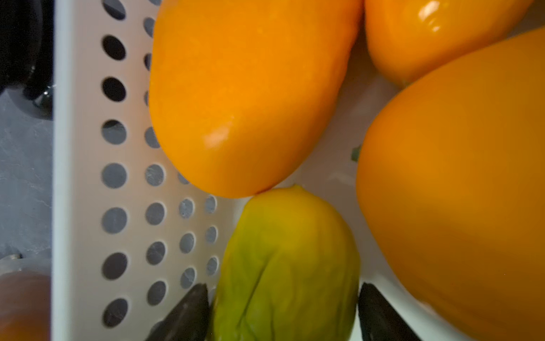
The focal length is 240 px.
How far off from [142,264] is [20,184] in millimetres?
291

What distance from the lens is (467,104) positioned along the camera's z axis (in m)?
0.06

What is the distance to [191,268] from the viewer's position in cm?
11.8

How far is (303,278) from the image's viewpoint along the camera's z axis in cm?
7.2

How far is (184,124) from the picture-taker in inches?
3.08

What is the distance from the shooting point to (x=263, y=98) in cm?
7.2

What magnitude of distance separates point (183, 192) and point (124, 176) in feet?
0.09

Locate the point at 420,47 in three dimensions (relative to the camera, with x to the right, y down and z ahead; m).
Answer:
(0.041, -0.032, 0.064)

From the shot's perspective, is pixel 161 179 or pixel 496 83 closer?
pixel 496 83

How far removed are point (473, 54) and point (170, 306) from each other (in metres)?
0.14

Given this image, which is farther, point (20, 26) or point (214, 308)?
point (20, 26)

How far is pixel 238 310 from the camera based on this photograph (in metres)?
0.07

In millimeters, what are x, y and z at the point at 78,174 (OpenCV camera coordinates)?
(-64, 1, 81)

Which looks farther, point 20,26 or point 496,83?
point 20,26

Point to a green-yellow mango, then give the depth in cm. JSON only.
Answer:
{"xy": [289, 244], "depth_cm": 7.3}

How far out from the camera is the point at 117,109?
0.09 m

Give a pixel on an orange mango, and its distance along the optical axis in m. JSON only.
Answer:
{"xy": [252, 85], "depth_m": 0.072}

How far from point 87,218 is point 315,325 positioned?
0.265 ft

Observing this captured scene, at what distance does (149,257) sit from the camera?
0.10m
